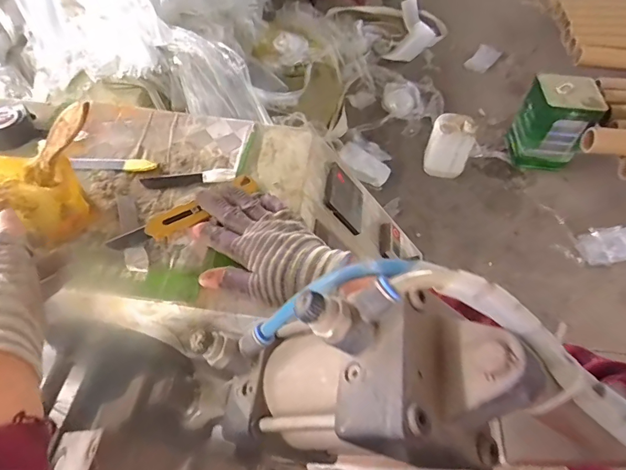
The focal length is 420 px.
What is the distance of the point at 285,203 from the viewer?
46.0 centimetres

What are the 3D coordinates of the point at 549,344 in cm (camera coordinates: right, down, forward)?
(10.1, 4.7, 18.5)

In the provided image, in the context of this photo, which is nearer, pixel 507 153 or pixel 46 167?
pixel 46 167

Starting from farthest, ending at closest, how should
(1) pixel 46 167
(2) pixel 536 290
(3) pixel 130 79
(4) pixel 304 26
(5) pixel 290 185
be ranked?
1. (4) pixel 304 26
2. (2) pixel 536 290
3. (3) pixel 130 79
4. (5) pixel 290 185
5. (1) pixel 46 167

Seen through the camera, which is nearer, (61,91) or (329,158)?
(329,158)

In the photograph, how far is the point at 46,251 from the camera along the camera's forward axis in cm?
40.9

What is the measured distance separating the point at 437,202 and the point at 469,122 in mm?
395

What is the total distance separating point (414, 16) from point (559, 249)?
1450mm

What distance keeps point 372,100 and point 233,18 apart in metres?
0.788

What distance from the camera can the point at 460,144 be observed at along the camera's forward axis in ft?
5.562

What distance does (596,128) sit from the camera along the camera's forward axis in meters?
1.584

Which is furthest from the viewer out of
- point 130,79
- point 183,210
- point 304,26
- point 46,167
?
point 304,26

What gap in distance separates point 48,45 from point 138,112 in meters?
1.517

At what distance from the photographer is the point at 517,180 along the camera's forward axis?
1.875m

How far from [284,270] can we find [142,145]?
0.273 m

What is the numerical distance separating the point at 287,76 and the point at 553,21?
135.2 centimetres

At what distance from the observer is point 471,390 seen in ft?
0.596

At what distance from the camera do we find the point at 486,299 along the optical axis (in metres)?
0.184

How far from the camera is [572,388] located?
18.7 centimetres

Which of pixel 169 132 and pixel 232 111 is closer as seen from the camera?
pixel 169 132

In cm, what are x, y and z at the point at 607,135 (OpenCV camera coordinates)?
(107.1, -36.1, 157.7)

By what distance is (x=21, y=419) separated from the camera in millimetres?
239

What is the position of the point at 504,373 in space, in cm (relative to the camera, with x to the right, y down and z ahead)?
(7.9, 5.7, 17.6)
